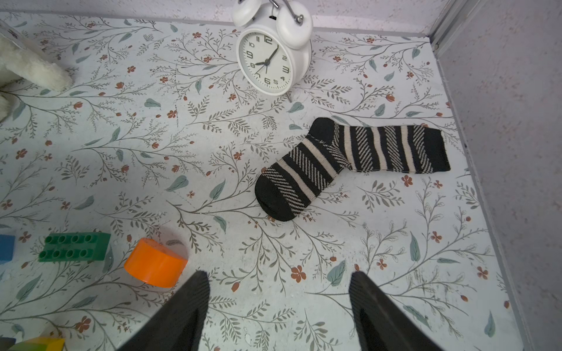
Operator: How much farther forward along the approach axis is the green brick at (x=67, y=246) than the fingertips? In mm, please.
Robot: Approx. 116 millimeters.
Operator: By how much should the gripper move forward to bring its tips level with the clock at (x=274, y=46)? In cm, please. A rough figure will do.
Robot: Approx. 26 centimeters.
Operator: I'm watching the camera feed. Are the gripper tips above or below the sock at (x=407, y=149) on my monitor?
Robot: Below.
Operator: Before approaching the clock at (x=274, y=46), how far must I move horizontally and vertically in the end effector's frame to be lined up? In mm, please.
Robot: 10 millimeters to the left, 112 millimeters up.
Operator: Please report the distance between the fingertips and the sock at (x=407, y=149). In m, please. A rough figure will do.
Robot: Approx. 0.31 meters.
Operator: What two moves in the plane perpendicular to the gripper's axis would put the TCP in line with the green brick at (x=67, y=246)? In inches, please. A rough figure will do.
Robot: 10 inches to the left, 4 inches down.
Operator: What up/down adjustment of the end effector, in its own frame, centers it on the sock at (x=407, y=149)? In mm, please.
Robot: 23 millimeters down.
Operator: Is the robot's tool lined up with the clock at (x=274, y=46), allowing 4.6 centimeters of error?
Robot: No.
